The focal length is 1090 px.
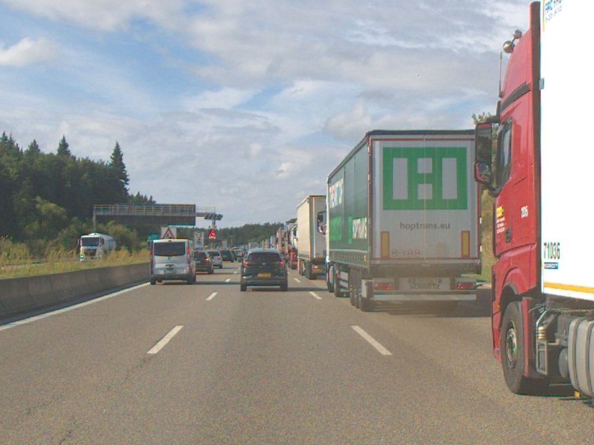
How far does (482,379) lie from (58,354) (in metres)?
6.56

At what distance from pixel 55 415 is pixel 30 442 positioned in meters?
1.57

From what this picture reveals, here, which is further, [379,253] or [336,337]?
[379,253]

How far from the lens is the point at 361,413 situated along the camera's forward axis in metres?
10.4

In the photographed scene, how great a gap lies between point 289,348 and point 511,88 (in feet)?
20.8

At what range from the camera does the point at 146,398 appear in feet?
37.3

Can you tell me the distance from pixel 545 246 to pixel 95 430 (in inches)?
184

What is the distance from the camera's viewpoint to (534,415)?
1020 centimetres

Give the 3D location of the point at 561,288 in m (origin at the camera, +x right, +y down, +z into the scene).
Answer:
(2.41, 0.57, 9.95)

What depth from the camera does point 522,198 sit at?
1171 centimetres

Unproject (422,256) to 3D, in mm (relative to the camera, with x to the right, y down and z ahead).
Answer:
(2798, 742, 24390)

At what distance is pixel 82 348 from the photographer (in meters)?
17.1

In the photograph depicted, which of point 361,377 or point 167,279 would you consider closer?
point 361,377

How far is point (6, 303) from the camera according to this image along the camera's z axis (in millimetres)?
27610

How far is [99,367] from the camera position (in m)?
14.3

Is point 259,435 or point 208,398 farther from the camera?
point 208,398

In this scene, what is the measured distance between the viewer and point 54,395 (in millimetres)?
11577

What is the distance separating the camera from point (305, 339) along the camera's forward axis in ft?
62.1

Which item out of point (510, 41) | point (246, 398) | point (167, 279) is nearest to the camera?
point (246, 398)

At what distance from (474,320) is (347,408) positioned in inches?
519

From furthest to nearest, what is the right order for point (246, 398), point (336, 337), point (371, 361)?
point (336, 337) > point (371, 361) > point (246, 398)

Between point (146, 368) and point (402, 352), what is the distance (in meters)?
4.16

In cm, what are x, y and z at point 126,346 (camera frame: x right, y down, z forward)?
(-276, 190, 1757)
